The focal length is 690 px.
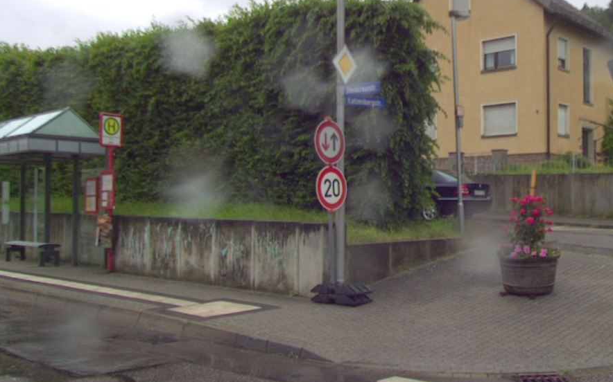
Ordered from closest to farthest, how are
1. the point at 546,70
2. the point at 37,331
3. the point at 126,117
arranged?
the point at 126,117 → the point at 37,331 → the point at 546,70

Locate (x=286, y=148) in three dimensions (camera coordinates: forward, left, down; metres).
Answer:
(13.19, 0.35, -0.79)

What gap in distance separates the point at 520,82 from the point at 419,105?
17729 millimetres

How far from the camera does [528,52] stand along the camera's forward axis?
27.4m

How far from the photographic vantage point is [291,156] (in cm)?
1345

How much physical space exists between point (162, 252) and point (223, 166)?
2919 millimetres

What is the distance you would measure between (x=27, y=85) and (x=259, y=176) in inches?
401

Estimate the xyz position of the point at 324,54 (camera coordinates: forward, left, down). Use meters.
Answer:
(12.03, -0.33, -2.31)

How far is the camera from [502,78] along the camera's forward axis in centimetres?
2837

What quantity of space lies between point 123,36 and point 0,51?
5.94 m

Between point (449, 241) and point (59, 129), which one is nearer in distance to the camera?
point (449, 241)

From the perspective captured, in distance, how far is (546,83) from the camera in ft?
88.9

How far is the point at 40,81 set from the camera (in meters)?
20.1

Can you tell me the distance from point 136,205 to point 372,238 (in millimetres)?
8699

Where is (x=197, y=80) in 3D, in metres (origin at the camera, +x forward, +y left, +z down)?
(15.07, 2.30, -2.31)

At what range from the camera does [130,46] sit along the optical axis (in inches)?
641

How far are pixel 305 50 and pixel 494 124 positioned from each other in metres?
18.2

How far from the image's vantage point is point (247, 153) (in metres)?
14.2

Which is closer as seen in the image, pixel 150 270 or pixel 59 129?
pixel 150 270

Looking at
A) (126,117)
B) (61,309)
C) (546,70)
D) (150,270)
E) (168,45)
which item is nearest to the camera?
(61,309)

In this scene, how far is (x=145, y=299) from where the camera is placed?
10.3 meters

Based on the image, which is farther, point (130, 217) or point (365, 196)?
point (130, 217)

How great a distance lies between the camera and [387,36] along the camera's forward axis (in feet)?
37.4
